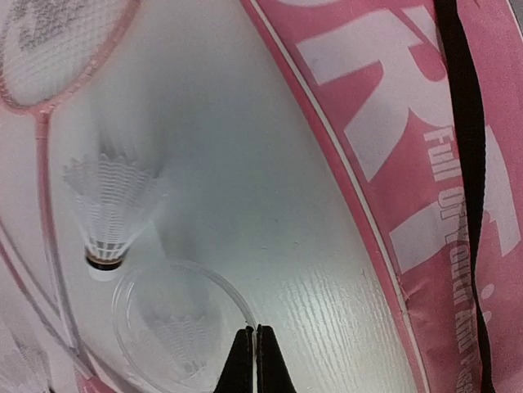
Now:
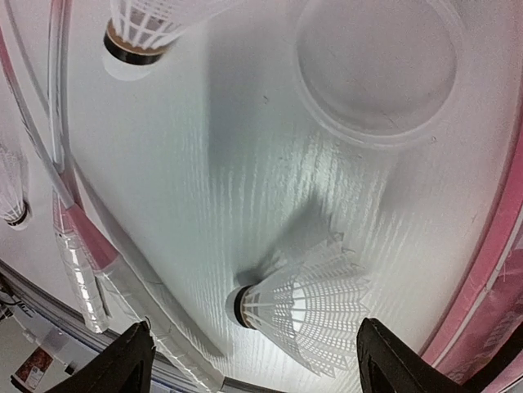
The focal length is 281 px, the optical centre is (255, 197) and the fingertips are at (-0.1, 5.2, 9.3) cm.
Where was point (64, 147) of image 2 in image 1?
[76, 336]
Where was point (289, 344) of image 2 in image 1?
out of view
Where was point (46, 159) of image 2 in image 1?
[64, 346]
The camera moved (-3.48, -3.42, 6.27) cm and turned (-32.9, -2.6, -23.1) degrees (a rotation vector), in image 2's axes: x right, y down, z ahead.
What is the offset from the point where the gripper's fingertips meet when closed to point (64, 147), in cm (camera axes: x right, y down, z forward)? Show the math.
Same point in image 1: (76, 336)
Lens distortion: too large to triangulate
Estimated depth ~ 15.4 cm
Right of the camera ~ -12.5 cm
Down from the camera ~ -3.2 cm
From the fingertips = (right, down, depth) - fingertips = (-12.5, -3.2, 15.4) - (-0.1, 5.2, 9.3) = (-12.4, -8.4, 6.1) cm
Would closing now pinch that exact spot? no
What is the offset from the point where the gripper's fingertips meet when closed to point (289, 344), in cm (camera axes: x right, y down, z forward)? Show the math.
Same point in image 1: out of view, so can't triangulate
Estimated depth ~ 13.1 cm
Right of the camera ~ 1.7 cm
Down from the camera ~ 7.6 cm
From the fingertips = (right, down, depth) - fingertips = (1.7, 7.6, 13.1) - (-0.1, 5.2, 9.3) = (1.8, 2.4, 3.8) cm
Would closing now pinch that exact spot? no
